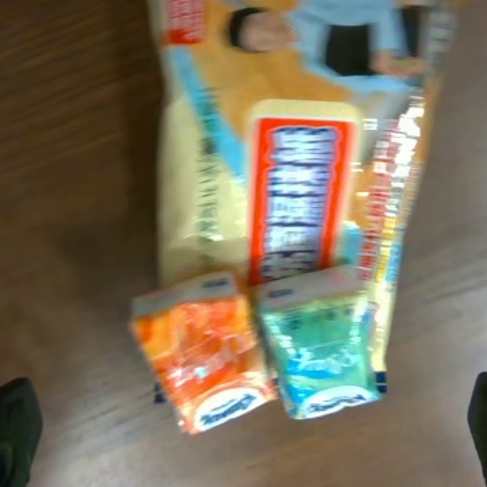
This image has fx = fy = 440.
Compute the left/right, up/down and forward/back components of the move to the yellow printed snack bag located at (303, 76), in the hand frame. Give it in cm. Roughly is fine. Right 2 centimetres, up 5 centimetres, forward 12 centimetres.
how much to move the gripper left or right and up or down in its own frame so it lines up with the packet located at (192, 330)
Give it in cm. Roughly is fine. Left 3 centimetres, down 5 centimetres.
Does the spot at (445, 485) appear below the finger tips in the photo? Yes.
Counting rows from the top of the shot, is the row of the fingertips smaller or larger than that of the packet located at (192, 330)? Larger.
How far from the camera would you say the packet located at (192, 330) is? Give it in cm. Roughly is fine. Around 20 centimetres.
